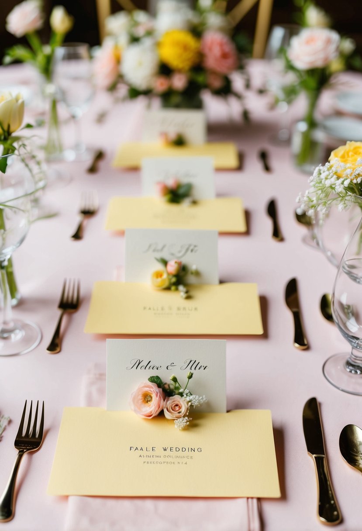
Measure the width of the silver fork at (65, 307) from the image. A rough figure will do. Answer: The breadth of the silver fork at (65, 307) is about 2 centimetres.
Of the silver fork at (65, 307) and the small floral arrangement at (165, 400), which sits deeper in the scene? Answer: Looking at the silver fork at (65, 307) and the small floral arrangement at (165, 400), the one further back is the silver fork.
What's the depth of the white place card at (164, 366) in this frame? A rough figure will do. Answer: Relative to the camera, the white place card at (164, 366) sits at a depth of 71 centimetres.
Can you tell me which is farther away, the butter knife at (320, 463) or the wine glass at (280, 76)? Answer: Of the pair the butter knife at (320, 463) and the wine glass at (280, 76), the one farther out is the wine glass.
